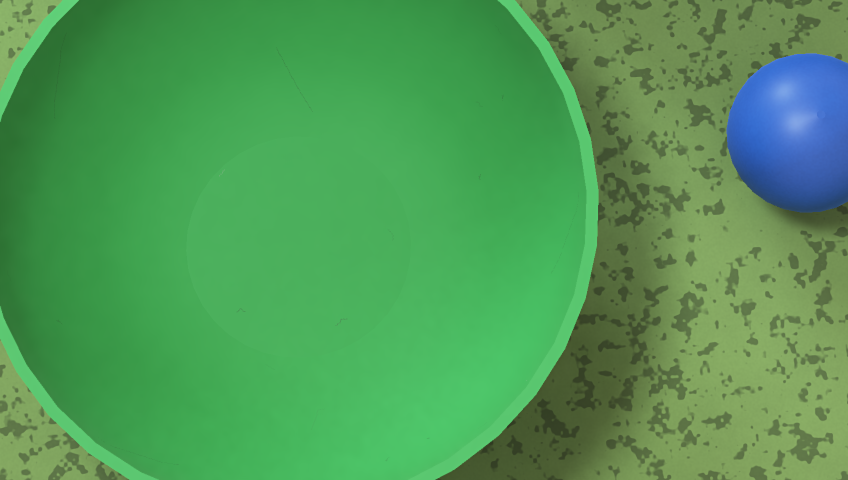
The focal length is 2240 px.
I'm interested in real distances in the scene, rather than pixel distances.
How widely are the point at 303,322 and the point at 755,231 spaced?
0.127 m

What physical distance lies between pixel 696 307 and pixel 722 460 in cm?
4.2

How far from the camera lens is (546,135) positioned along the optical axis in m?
0.583

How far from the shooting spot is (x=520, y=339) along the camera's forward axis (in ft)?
1.910

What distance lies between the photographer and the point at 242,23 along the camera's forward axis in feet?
1.993

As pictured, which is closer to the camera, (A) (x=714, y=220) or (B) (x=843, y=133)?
(B) (x=843, y=133)

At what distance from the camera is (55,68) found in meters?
0.579

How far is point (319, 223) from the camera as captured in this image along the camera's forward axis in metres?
0.617

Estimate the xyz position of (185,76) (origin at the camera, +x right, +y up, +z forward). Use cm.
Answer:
(-6.5, 4.5, 61.2)

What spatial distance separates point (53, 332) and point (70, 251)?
27 mm

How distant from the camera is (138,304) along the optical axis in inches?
23.91

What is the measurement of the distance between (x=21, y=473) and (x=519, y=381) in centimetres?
14.3

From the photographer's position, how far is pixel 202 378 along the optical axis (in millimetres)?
605

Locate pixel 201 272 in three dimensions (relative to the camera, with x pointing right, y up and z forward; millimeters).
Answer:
(-61, -9, 614)

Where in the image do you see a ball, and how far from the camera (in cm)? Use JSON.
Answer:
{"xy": [793, 133], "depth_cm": 58.4}

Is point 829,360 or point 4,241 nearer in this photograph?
point 4,241

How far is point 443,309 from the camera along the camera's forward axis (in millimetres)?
609
